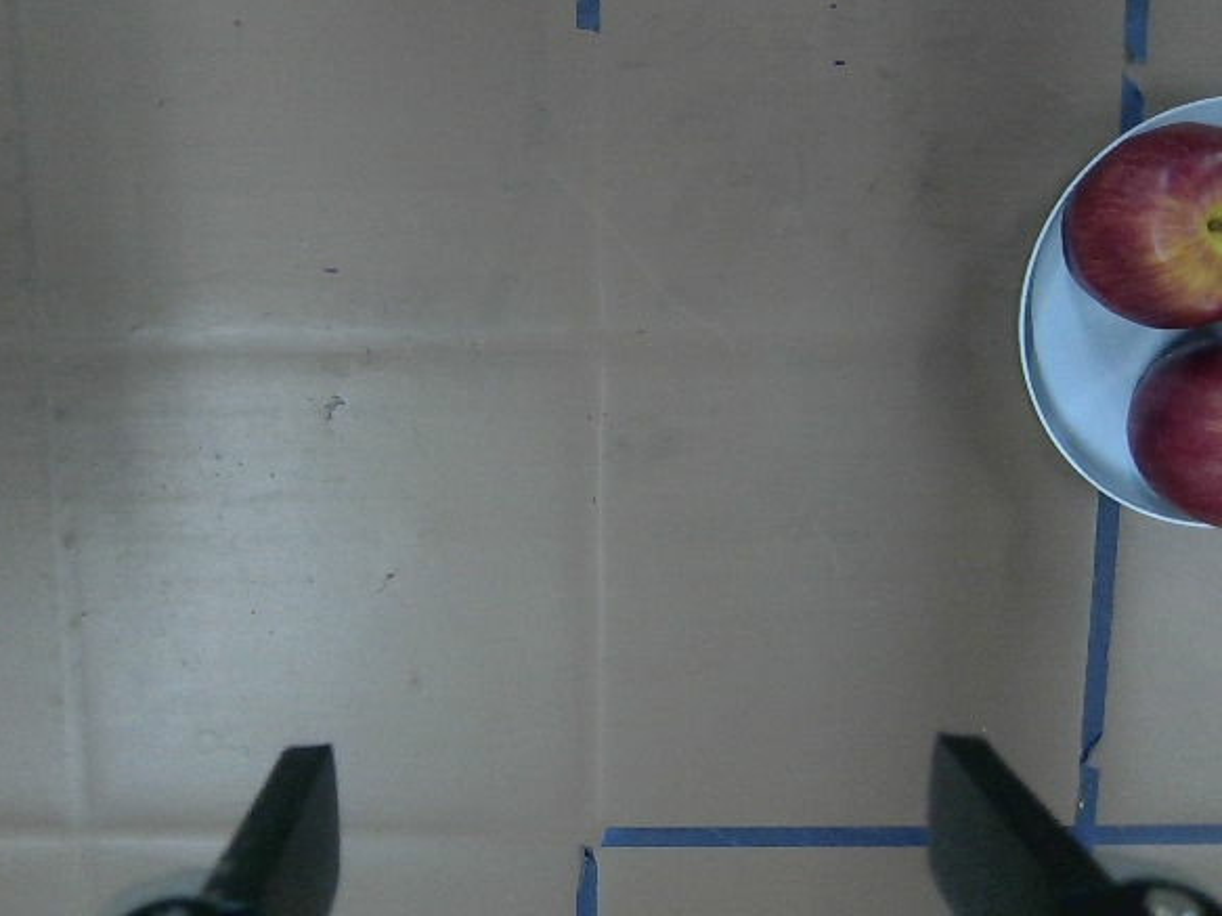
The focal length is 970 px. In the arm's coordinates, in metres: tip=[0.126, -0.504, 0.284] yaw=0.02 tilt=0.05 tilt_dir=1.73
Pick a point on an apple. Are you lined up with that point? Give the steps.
Apple: at (1145, 212)
Going straight down, the gripper lands at: (592, 507)
Offset right in the image ~ 0.202 m
Offset up in the image ~ 0.117 m
Image right, in the arm's axes = (cos(yaw), sin(yaw)) = (cos(0.02), sin(0.02)) = (1.000, 0.020)
Image up, in the arm's axes = (-sin(yaw), cos(yaw)) = (-0.020, 1.000)
Move = offset right * image right + offset up * image up = 0.202 * (1.000, 0.020) + 0.117 * (-0.020, 1.000) = (0.200, 0.121) m
Target = tip + move = (0.126, -0.504) + (0.200, 0.121) = (0.326, -0.383) m
Distance to move = sqrt(0.200**2 + 0.121**2) = 0.234 m
Lined up (within 0.02 m)? 0.234 >= 0.02, so no
